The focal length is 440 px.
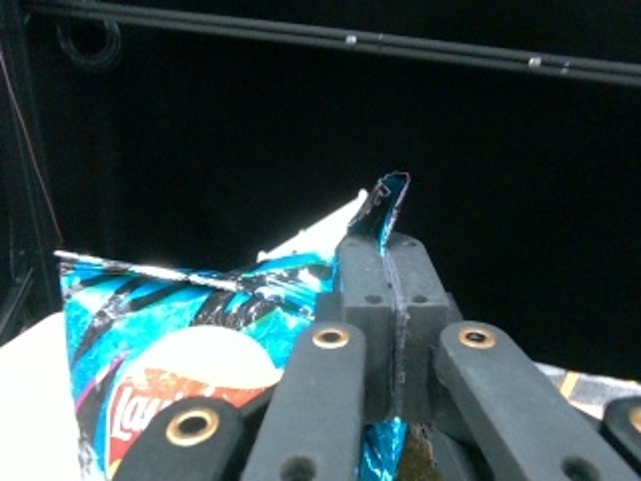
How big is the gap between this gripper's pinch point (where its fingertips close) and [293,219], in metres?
1.218

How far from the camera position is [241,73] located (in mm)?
1186

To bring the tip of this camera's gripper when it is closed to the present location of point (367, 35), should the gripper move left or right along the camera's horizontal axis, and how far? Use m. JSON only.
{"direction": "right", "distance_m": 0.101}

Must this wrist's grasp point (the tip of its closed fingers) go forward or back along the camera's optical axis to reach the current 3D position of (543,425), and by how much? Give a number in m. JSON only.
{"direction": "back", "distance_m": 0.061}

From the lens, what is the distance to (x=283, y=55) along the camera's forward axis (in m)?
1.141

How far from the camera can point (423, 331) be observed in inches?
3.21

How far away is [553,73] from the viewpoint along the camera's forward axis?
99.6cm

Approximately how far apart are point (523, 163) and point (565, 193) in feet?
0.467

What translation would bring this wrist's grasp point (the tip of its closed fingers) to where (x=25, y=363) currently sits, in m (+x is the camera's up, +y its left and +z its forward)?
(-0.125, 0.331, 0.364)

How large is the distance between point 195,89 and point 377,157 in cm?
54.9

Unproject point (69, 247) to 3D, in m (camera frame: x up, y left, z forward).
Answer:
(-0.022, 0.802, 1.415)

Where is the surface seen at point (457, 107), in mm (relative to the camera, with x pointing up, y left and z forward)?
(342, -353, 1100)

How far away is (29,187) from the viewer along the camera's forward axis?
1.241m

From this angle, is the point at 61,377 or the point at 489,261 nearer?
the point at 61,377

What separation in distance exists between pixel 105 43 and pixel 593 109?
51.76 inches

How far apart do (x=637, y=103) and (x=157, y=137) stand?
1.295 m

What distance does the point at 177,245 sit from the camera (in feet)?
4.788

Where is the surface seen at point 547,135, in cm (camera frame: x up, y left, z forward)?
(26.8, -58.0, 108.2)

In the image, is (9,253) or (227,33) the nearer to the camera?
(227,33)

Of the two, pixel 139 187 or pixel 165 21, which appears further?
pixel 139 187

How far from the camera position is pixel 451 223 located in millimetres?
1228

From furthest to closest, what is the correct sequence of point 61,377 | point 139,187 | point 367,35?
point 139,187 → point 367,35 → point 61,377

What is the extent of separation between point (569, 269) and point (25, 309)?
1618 mm

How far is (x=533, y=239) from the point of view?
3.933 feet

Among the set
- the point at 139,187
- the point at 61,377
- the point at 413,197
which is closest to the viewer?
the point at 61,377

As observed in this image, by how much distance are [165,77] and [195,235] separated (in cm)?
48.5

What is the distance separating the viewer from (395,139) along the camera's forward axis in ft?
3.816
